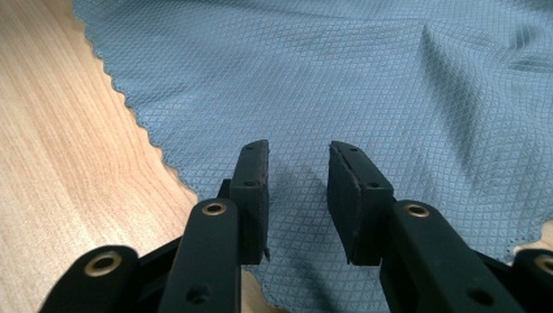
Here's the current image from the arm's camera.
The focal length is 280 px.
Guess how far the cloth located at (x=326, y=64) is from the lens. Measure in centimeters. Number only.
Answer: 15
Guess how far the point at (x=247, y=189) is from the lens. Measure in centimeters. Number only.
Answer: 7
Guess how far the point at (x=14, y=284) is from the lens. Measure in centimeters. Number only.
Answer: 10
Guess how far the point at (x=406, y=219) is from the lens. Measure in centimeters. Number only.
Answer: 7
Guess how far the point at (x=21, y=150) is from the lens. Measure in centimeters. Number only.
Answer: 12
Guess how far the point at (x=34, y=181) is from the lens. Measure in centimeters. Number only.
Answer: 11
